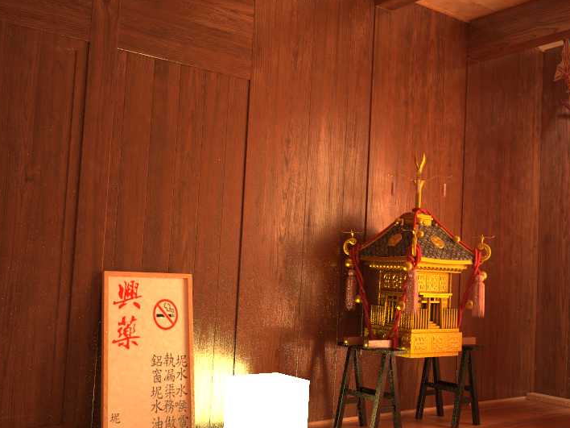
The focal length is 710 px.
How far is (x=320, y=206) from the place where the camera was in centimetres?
394

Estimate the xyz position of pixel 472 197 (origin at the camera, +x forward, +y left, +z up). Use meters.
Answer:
(4.60, -1.24, 0.11)

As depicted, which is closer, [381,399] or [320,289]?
[381,399]

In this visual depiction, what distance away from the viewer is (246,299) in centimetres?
365

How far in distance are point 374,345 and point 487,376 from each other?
1.44 metres

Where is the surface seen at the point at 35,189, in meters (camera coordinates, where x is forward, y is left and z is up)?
(3.15, 1.04, 0.10)

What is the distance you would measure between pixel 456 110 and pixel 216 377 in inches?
90.3

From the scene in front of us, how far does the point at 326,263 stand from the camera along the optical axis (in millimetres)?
3941

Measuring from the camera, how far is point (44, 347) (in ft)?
10.3

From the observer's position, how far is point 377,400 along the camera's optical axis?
3.51 m

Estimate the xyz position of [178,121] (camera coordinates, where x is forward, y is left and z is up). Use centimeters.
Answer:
(350, 50, 44)

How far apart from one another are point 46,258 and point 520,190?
10.5 feet

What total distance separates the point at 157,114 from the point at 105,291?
857mm

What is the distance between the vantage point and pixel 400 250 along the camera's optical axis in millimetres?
3682

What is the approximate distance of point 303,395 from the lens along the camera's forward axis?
3289 mm

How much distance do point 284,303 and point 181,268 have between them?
0.61 meters

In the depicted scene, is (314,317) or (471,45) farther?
(471,45)

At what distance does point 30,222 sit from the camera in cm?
313

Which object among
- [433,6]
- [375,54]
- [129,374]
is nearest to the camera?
[129,374]

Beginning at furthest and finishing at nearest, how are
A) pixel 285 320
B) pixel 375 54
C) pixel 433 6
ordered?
pixel 433 6, pixel 375 54, pixel 285 320

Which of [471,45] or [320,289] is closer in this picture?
[320,289]

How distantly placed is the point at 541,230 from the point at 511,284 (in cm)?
49

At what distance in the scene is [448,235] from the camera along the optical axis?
12.7ft
